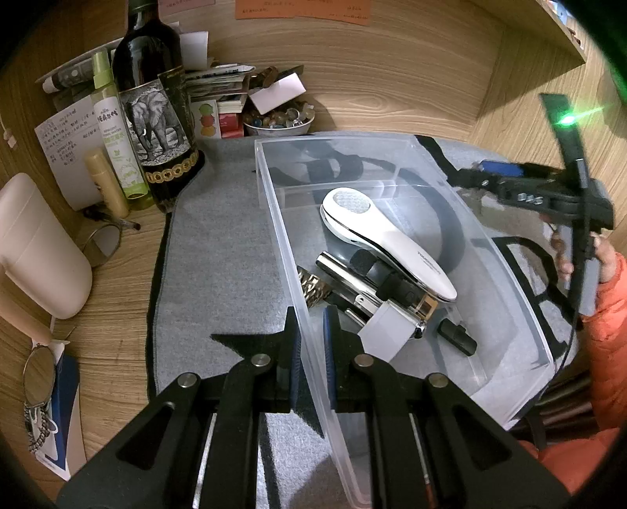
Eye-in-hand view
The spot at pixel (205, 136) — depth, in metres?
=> The spot at pixel (205, 136) lies at roughly 0.262 metres from the camera.
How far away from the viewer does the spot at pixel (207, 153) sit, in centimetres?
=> The camera is separated from the spot at pixel (207, 153) by 25.5 centimetres.
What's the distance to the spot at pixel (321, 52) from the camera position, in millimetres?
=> The range from the camera to the spot at pixel (321, 52) is 287 millimetres.
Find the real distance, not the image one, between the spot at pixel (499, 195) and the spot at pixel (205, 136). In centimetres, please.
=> The real-world distance between the spot at pixel (499, 195) and the spot at pixel (205, 136) is approximately 33.2 centimetres.
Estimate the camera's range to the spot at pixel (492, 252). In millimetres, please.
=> Looking through the camera, the spot at pixel (492, 252) is about 152 millimetres away.
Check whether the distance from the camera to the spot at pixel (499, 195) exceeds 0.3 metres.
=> No.
